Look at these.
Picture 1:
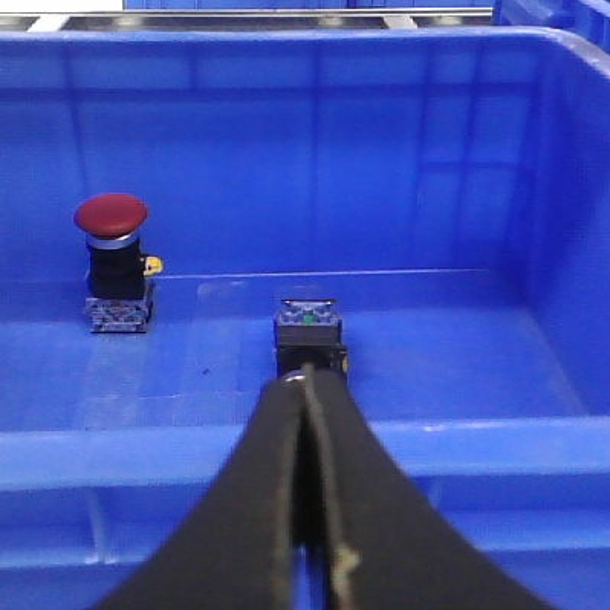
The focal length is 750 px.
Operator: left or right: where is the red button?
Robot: Left.
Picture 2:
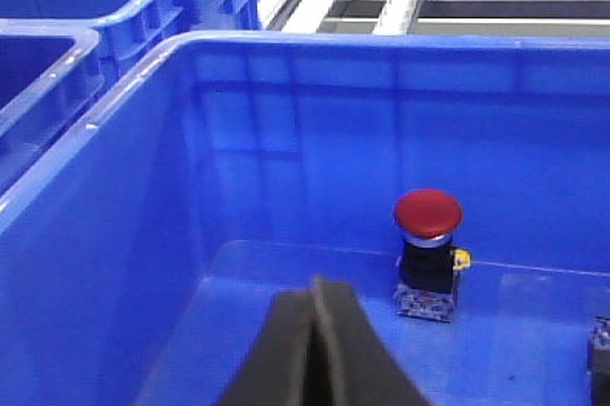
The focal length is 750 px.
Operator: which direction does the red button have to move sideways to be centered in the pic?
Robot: Left.
